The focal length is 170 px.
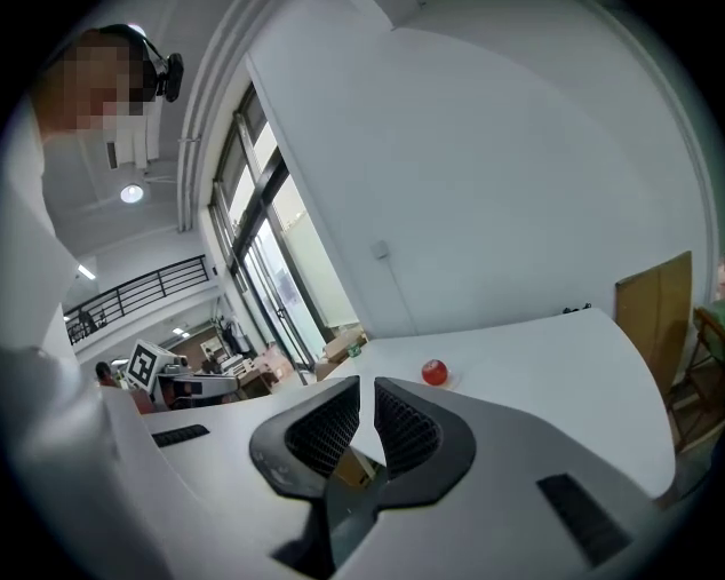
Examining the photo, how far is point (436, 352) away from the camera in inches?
24.60

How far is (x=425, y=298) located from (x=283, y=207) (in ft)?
5.993

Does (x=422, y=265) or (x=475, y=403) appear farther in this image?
(x=422, y=265)

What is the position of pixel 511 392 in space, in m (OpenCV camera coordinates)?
(0.362, 0.250, 0.302)

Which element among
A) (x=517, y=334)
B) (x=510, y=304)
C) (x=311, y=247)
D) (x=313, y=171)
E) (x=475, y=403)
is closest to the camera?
(x=475, y=403)

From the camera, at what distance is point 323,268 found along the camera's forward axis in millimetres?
1618

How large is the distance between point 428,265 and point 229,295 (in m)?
3.805

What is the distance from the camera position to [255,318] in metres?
3.197

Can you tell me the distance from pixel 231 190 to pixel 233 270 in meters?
1.557

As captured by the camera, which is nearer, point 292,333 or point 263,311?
point 292,333

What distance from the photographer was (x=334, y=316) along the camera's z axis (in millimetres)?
1764

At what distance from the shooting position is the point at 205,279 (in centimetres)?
326.2

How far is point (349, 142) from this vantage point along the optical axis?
2.565 feet

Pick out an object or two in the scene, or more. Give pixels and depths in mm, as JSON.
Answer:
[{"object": "plate", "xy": [453, 380], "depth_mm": 454}]

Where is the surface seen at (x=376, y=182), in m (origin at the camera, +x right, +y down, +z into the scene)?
(0.071, -0.545, 0.791)

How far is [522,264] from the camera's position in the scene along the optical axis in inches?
21.55

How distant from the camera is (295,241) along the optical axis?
175.4 cm

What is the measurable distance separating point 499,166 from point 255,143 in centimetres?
274.1
